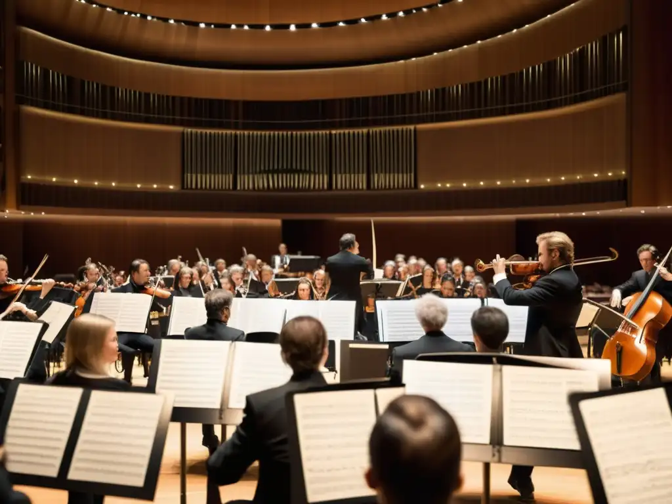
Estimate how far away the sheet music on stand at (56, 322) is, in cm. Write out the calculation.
Edge pixels: (67, 304), (42, 340)
Actual size ≈ 35.2 cm
Apparent size = √((67 − 42)² + (340 − 304)²) = 44 px
Focal length ≈ 790 px
Distance from the camera = focal length × actual size ÷ apparent size = 790 × 35.2 ÷ 44 = 632.0 cm
